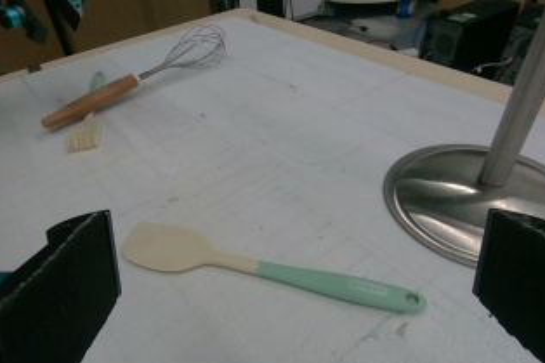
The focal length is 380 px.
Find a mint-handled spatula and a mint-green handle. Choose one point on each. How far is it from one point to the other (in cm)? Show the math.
Mint-handled spatula: at (164, 247), depth ≈ 27.8 cm
Mint-green handle: at (361, 290), depth ≈ 23.0 cm
Gap across the image ≈ 13.4 cm
Depth gap = 27.8 - 23.0 = 4.8 cm
Total distance = √(gap across the image² + depth gap²) = √(13.4² + 4.8²) = 14.2 cm
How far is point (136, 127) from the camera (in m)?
0.418
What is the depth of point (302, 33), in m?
0.617
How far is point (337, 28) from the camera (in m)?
2.502
